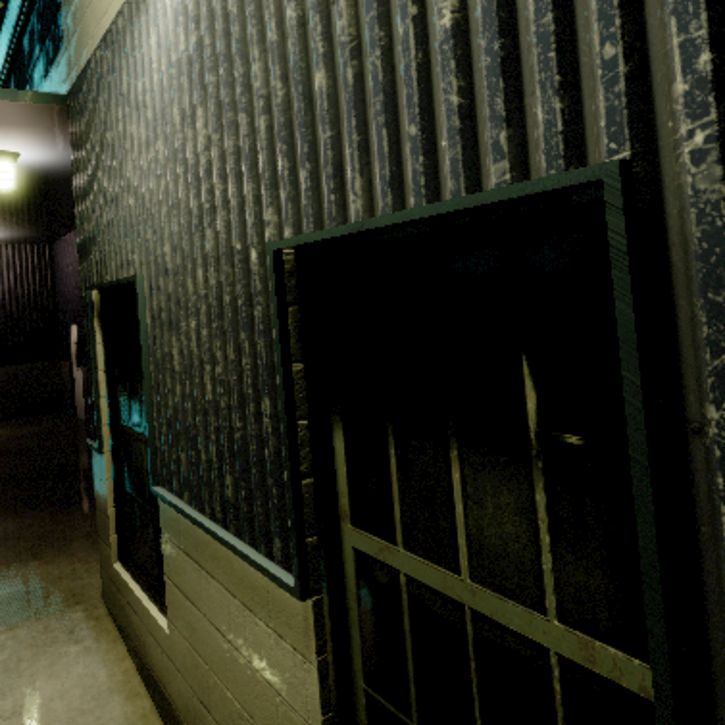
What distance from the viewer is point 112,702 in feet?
16.2

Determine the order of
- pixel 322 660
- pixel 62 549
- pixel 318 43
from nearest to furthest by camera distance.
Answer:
1. pixel 318 43
2. pixel 322 660
3. pixel 62 549

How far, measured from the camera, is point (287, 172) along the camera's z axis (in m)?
2.50

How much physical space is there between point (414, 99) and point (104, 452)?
4.77 m

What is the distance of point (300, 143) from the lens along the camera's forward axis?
2395mm

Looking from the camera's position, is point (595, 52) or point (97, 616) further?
point (97, 616)

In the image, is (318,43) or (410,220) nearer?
(410,220)

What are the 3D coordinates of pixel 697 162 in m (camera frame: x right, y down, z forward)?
(0.67, -0.42, 1.30)

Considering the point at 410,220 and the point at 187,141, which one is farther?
the point at 187,141

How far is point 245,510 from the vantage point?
3.23 m

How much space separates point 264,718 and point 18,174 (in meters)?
7.88

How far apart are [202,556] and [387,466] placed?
1.84 metres

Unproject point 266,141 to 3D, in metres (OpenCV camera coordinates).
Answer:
(-0.43, -0.99, 2.61)

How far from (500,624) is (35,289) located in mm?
17556

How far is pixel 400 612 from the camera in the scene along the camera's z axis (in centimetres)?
256

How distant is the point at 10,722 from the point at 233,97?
15.7 feet

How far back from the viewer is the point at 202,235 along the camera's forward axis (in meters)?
3.27

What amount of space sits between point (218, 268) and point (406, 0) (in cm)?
173

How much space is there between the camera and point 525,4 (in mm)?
1521

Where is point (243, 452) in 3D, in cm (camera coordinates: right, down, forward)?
(-62, 44, 317)

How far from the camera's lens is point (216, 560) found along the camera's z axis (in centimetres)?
362

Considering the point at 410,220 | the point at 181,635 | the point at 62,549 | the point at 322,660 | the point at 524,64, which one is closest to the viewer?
the point at 524,64

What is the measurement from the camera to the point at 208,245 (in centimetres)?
322
